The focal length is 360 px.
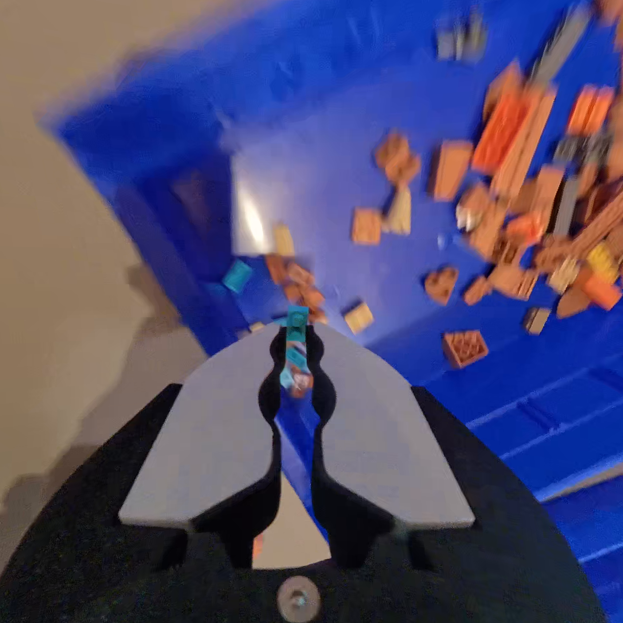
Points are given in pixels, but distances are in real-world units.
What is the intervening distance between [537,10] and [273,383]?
0.742 feet

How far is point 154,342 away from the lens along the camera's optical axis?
210 millimetres

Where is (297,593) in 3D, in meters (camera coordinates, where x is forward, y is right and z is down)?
(0.047, -0.002, 0.041)

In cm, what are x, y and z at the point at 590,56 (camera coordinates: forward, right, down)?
(21.1, 14.5, -13.0)

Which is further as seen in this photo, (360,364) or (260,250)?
(260,250)

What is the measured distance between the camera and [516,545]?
0.188ft

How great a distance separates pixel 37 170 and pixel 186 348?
112mm

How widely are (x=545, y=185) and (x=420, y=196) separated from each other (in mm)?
73

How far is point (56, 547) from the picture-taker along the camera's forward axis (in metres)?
0.053

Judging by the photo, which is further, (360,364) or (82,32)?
(82,32)

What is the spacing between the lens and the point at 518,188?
0.214m

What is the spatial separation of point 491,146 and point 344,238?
0.087m

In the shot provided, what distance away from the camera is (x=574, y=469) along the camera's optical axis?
0.175 metres

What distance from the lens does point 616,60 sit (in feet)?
0.705

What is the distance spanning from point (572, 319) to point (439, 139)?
0.520ft

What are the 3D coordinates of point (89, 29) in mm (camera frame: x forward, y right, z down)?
(163, -94, -117)

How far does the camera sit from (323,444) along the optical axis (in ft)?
0.247

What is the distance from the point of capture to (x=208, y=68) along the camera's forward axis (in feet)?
0.340

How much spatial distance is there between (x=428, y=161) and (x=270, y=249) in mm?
99

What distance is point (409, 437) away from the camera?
3.09 inches
